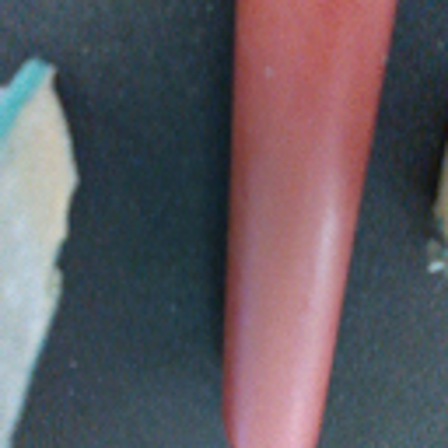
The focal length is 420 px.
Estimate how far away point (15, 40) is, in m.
0.077
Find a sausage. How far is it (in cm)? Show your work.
Position in the image: (288, 211)
Opposite edges: (228, 221), (354, 225)
Size in the image = √((354 − 228)² + (225 − 221)²) = 126 px
Real size ≈ 2.2 cm
Depth = focal length × real size / size in the image = 420 × 2.2 / 126 = 7.3 cm
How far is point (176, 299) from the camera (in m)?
0.103
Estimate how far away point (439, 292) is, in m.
0.107
